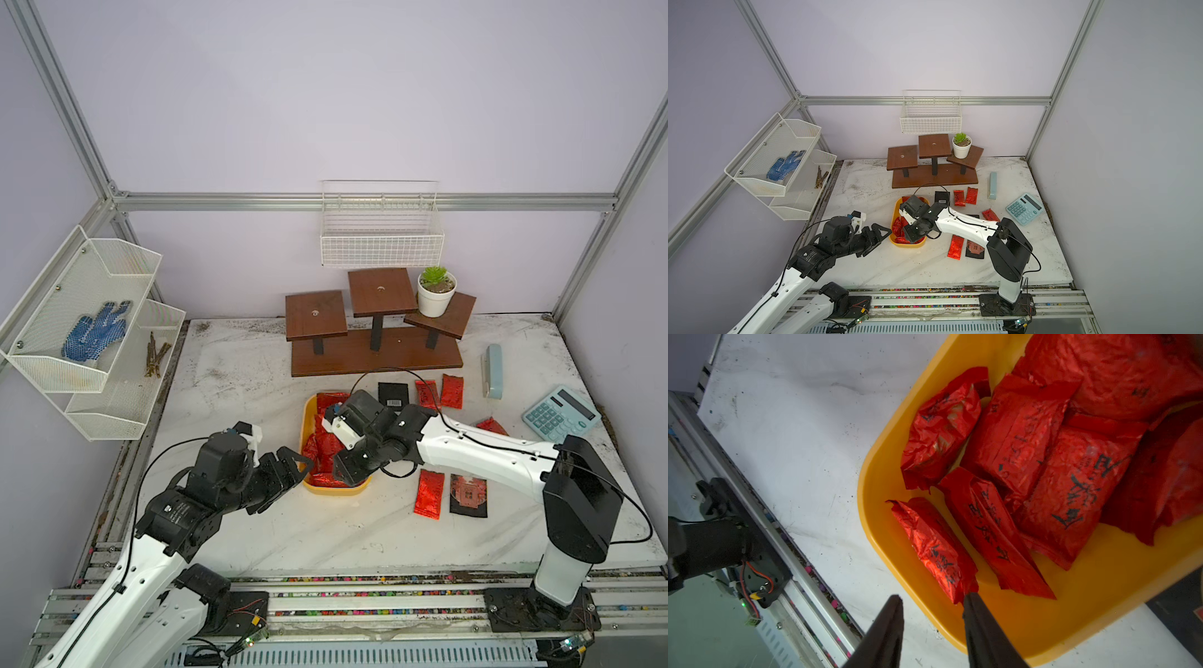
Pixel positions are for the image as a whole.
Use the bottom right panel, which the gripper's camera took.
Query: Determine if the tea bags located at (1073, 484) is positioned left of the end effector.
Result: no
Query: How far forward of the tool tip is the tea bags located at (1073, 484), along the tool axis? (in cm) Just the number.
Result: 5.1
